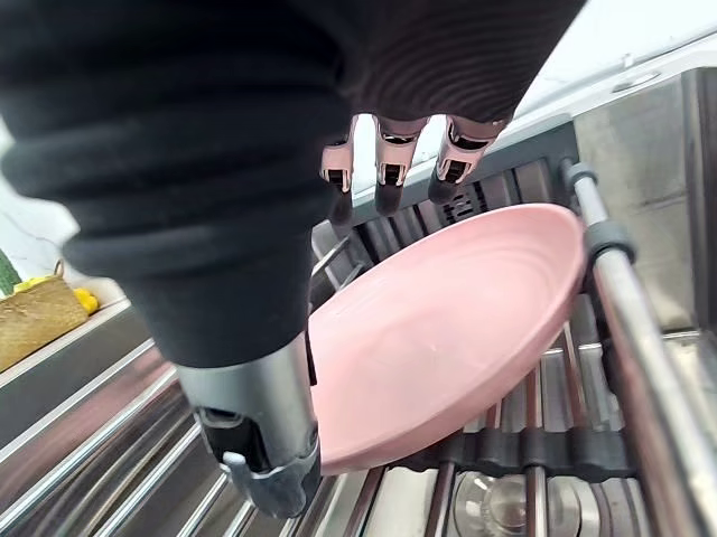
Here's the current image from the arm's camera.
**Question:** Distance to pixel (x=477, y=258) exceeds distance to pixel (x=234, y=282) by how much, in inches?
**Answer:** 6.6 in.

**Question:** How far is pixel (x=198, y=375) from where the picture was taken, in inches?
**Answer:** 2.4 in.

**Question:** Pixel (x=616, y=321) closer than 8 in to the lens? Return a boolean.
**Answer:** True

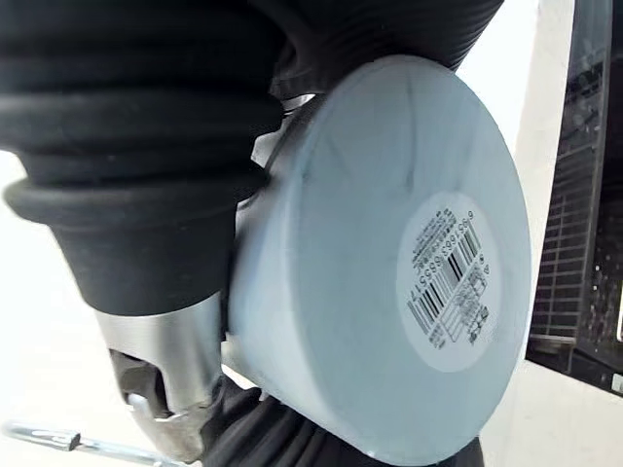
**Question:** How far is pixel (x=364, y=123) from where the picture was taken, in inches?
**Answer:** 2.6 in.

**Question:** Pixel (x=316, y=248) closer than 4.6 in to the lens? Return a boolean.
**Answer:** True

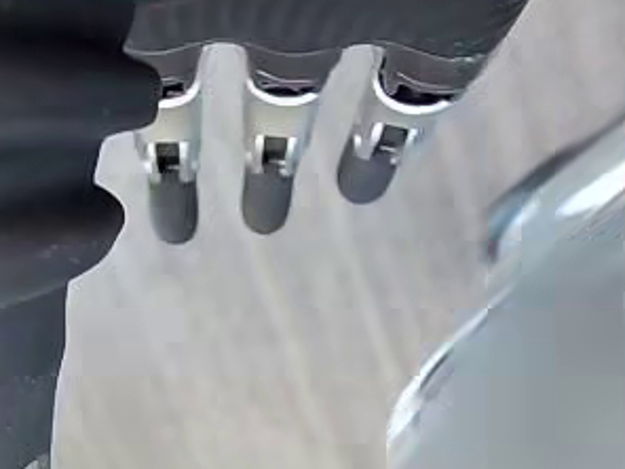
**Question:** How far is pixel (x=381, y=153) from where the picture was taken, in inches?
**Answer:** 7.1 in.

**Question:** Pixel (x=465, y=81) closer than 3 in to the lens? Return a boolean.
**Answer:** False

